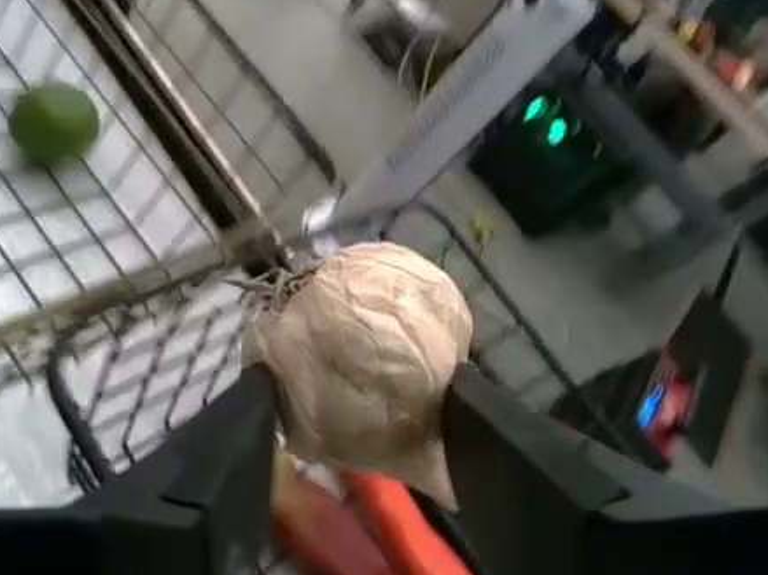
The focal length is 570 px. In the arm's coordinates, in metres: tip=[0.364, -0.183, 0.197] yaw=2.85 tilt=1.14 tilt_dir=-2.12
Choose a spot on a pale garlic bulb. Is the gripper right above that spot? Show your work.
Pale garlic bulb: pixel (361, 357)
Spot straight below the gripper: (355, 392)
Gap right in the image ≈ -0.007 m
Gap up in the image ≈ -0.001 m
Image right, in the arm's axes = (cos(yaw), sin(yaw)) = (cos(2.85), sin(2.85)) = (-0.958, 0.287)
Image up, in the arm's axes = (-sin(yaw), cos(yaw)) = (-0.287, -0.958)
Move = gap right * image right + gap up * image up = -0.007 * (-0.958, 0.287) + (-0.001) * (-0.287, -0.958) = (0.007, -0.001) m
Target = tip + move = (0.364, -0.183) + (0.007, -0.001) = (0.371, -0.184) m
Length of the move = sqrt(0.007^2 + (-0.001)^2) = 0.007 m
Lined up (within 0.02 m)? 0.007 < 0.02, so yes
